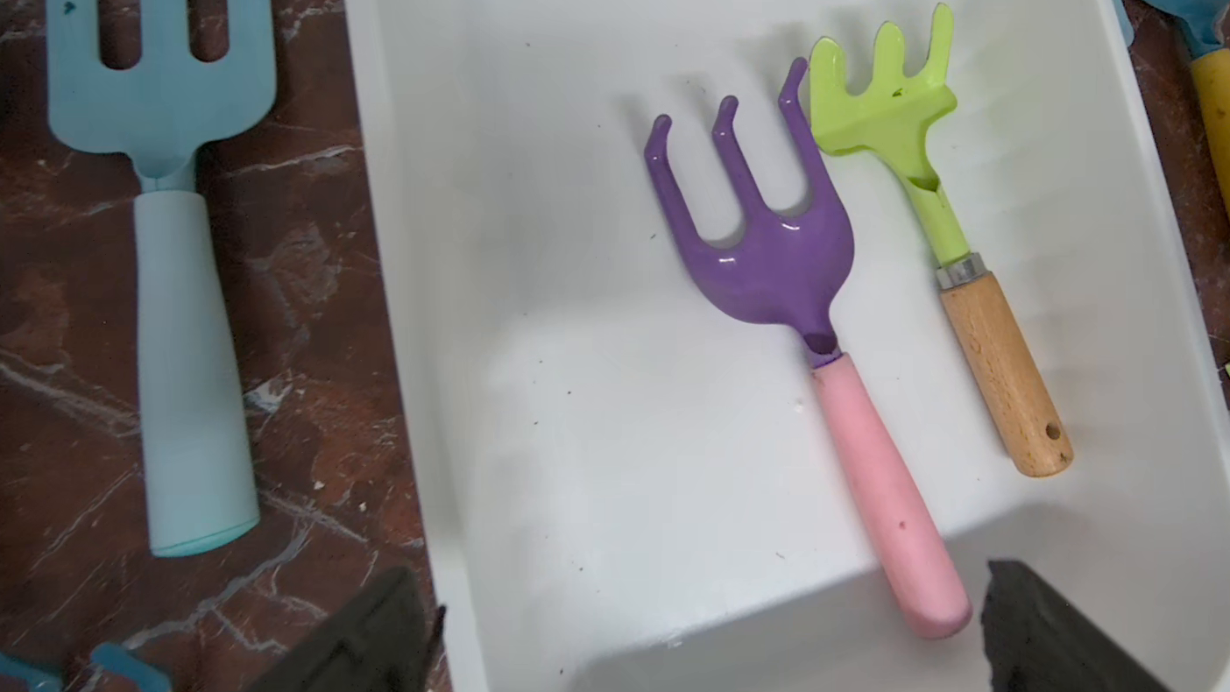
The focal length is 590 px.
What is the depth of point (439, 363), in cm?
14.9
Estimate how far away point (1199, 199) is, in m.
0.310
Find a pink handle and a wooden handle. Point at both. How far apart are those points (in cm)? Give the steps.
Pink handle: pixel (901, 528), depth ≈ 21.6 cm
Wooden handle: pixel (982, 320), depth ≈ 24.0 cm
Difference across the image ≈ 8.1 cm
Depth difference = 24.0 - 21.6 = 2.4 cm
Straight-line distance = √(difference across the image² + depth difference²) = √(8.1² + 2.4²) = 8.4 cm
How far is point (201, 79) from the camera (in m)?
0.199
